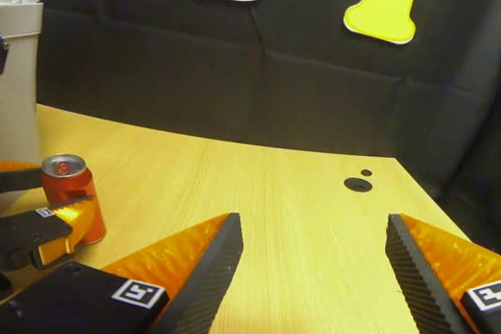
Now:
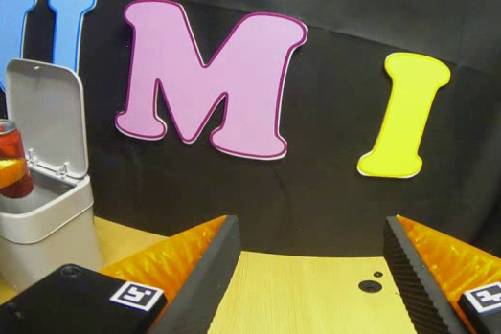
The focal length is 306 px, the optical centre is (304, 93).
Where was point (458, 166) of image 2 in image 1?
[452, 51]
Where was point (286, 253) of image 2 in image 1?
[261, 140]
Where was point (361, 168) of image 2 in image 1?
[348, 22]
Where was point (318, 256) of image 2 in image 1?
[297, 148]
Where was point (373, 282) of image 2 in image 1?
[361, 181]
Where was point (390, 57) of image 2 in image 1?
out of view
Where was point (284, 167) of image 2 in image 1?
[261, 14]
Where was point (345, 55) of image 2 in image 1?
out of view
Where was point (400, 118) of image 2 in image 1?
out of view
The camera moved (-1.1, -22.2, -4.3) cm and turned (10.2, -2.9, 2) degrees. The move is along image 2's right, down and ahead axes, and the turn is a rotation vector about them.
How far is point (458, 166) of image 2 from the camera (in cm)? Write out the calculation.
Same point in image 1: (452, 51)
Lens distortion: too large to triangulate
Depth by eye ≈ 65.1 cm
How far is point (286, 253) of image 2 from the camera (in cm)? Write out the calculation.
Same point in image 1: (261, 140)
Lens distortion: too large to triangulate
Depth by eye ≈ 67.8 cm
